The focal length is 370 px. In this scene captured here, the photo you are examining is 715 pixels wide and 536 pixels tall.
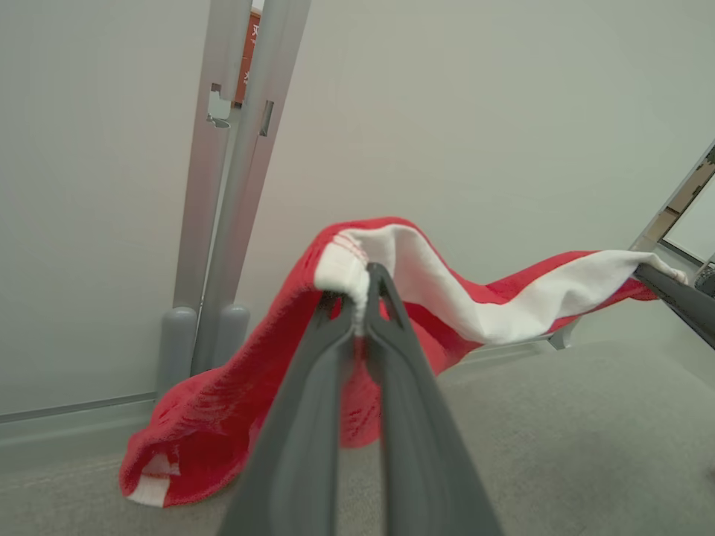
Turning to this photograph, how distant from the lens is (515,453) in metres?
0.279

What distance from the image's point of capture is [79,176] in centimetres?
30.2

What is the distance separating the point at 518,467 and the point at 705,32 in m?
0.749

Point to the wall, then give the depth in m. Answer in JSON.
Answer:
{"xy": [20, 224], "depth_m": 0.302}

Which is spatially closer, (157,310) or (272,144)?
(272,144)

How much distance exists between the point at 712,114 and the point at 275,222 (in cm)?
90.8

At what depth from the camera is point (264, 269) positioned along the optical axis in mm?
455

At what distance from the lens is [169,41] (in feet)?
0.898

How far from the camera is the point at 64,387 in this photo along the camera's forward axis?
42.2 cm

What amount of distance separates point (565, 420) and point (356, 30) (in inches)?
16.14

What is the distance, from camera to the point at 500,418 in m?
0.314

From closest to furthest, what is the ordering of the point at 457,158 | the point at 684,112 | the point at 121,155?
the point at 121,155
the point at 457,158
the point at 684,112

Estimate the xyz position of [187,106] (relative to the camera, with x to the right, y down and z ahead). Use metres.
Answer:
(-0.150, -0.143, 0.308)

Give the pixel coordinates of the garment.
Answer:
[230,401]

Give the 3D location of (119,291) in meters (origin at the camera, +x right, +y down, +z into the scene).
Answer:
(-0.258, 0.025, 0.383)

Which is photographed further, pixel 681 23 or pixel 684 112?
pixel 684 112

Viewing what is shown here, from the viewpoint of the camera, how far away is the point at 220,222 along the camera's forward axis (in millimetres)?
390

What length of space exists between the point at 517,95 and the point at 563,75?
0.081 metres

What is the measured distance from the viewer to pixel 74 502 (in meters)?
0.180
